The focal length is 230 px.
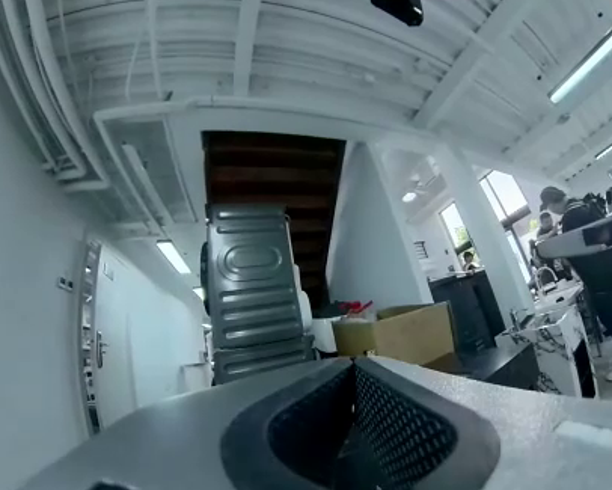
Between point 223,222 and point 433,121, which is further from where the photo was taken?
point 433,121

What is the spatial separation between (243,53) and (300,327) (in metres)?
1.661

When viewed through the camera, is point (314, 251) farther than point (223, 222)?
Yes

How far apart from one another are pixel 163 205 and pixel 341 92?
6.626ft

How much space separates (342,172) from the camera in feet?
7.322

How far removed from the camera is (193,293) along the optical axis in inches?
188.19

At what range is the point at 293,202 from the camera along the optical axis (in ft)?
7.425

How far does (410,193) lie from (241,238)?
9.016 ft

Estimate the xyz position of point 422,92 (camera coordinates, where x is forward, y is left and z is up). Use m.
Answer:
(1.671, -1.017, 1.433)

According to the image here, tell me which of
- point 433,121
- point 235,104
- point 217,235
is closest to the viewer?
point 217,235

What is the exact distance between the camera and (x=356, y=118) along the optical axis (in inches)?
65.43

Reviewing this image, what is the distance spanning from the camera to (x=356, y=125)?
170.6 cm

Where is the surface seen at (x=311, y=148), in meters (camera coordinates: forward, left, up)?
(2.017, -0.028, 0.890)

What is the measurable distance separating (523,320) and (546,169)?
14.085 feet

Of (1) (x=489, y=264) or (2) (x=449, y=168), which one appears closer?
(1) (x=489, y=264)

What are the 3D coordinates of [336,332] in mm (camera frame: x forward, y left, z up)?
(1438, -190, -579)

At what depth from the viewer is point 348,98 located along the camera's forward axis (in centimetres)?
172.9

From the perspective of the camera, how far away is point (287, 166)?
2135 mm

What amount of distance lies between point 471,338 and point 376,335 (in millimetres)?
1118

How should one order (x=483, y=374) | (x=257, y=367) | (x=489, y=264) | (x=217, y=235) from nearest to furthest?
(x=483, y=374) → (x=257, y=367) → (x=217, y=235) → (x=489, y=264)

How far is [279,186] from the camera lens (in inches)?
85.14

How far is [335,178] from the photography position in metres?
2.212

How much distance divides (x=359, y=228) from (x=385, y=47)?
61.55 inches
